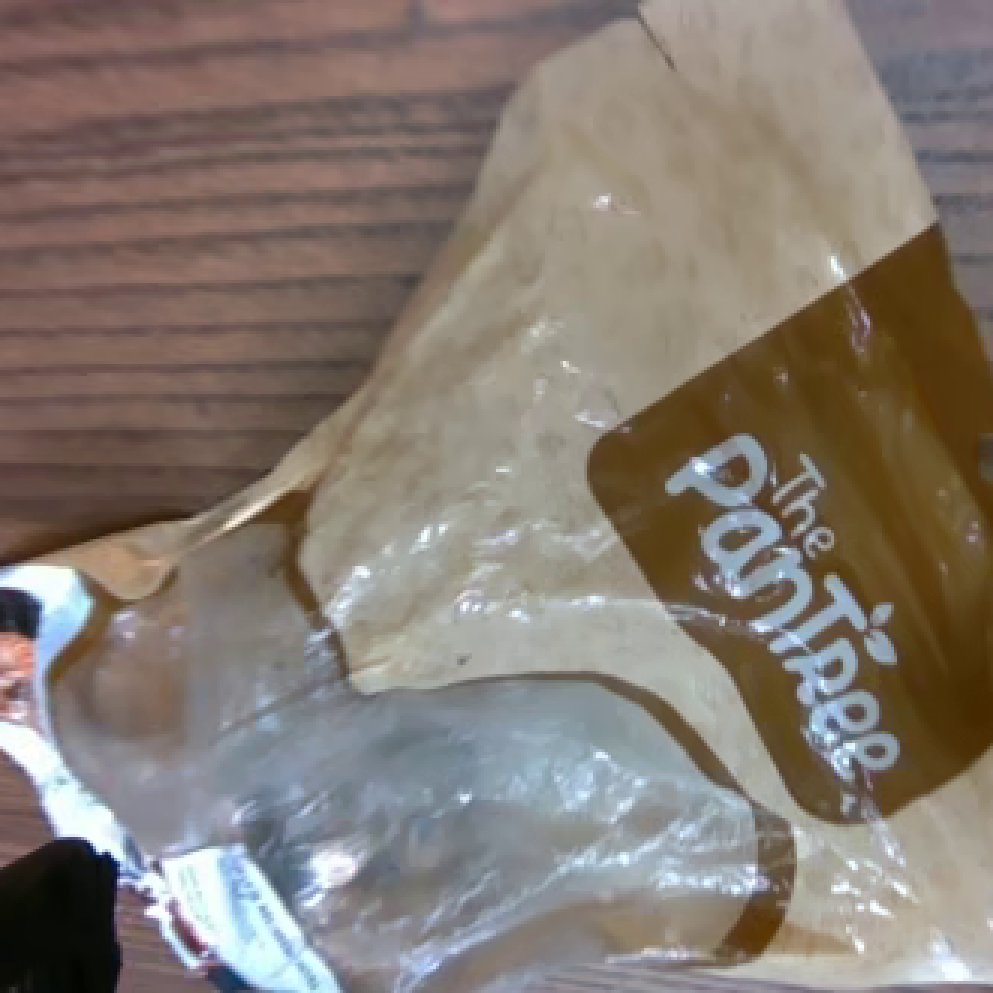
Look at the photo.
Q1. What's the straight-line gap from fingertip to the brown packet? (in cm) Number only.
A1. 5.0

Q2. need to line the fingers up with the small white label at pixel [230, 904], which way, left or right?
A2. left

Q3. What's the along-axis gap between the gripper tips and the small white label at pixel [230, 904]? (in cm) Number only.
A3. 7.0

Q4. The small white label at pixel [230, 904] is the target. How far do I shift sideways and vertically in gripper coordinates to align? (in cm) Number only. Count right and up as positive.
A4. -7.8, -7.2

